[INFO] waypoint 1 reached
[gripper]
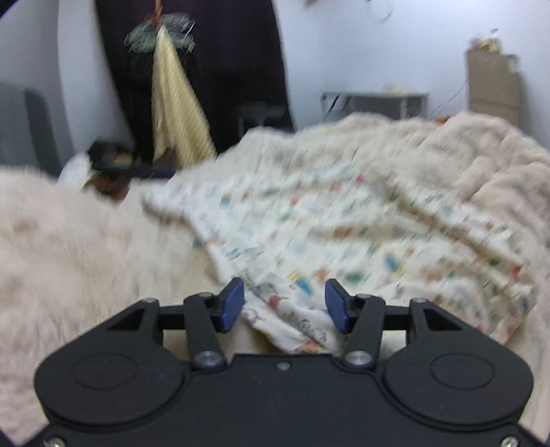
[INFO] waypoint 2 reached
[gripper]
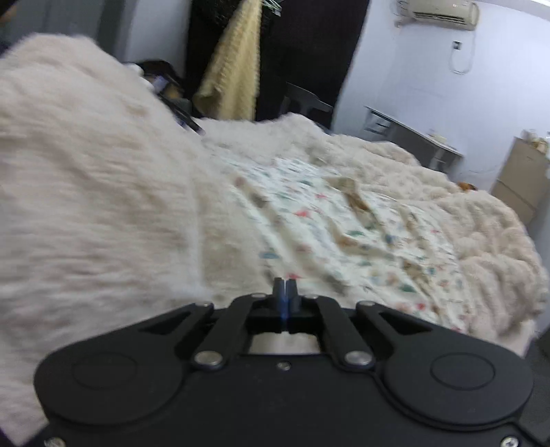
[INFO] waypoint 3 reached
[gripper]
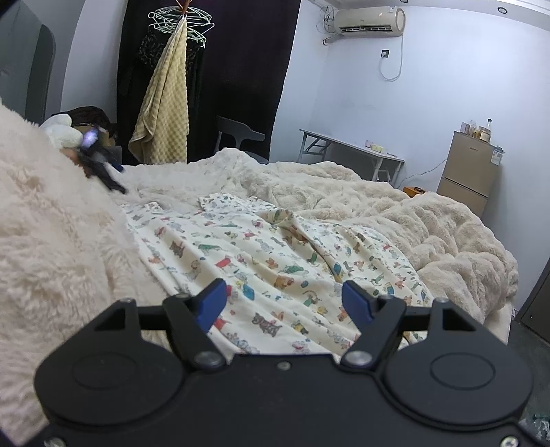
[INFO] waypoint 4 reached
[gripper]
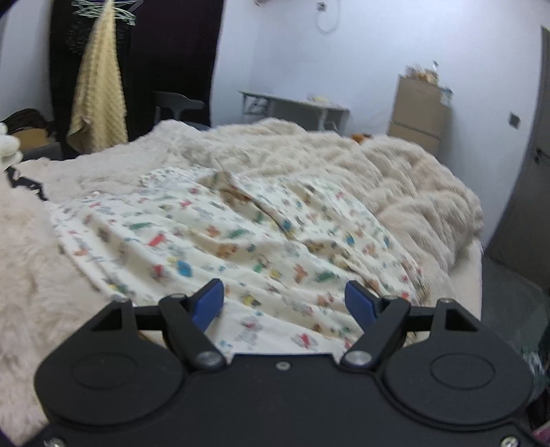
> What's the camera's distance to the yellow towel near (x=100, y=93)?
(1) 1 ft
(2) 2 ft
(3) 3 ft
3
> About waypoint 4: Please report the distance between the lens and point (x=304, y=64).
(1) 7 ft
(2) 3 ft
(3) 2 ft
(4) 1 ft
1
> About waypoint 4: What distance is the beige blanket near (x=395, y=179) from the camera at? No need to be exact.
2 ft.
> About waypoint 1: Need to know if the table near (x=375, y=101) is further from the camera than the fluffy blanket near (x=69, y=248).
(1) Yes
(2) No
1
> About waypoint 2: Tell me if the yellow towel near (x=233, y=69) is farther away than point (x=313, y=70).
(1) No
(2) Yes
1
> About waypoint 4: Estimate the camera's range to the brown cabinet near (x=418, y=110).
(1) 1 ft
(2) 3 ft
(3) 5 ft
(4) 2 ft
3
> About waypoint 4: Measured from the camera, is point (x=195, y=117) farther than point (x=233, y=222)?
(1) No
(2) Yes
2
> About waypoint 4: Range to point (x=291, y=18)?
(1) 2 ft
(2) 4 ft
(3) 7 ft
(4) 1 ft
3
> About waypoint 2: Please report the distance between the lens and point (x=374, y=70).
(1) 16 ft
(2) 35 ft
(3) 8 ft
3
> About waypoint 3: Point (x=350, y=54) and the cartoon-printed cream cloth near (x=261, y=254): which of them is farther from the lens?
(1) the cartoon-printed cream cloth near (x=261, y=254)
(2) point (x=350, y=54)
2
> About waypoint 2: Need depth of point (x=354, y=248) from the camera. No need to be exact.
1 ft.
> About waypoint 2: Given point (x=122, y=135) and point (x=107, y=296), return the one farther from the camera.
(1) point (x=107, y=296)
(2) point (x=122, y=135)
2
